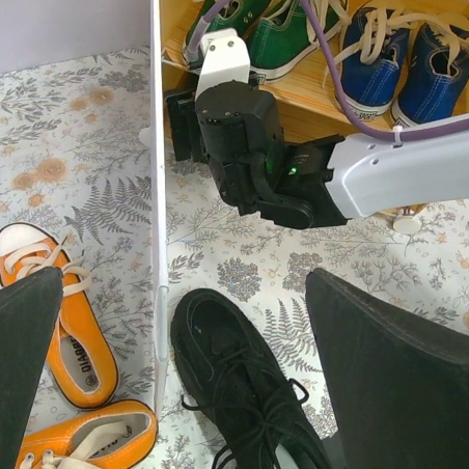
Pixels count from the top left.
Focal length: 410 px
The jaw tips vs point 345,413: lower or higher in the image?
higher
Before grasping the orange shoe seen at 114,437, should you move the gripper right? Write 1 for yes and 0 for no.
0
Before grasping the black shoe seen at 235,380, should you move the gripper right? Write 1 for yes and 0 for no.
1
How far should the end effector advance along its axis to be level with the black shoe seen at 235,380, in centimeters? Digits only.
5.5
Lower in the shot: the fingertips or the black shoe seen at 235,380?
the black shoe seen at 235,380
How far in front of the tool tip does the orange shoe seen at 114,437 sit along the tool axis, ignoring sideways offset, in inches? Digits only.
0.3
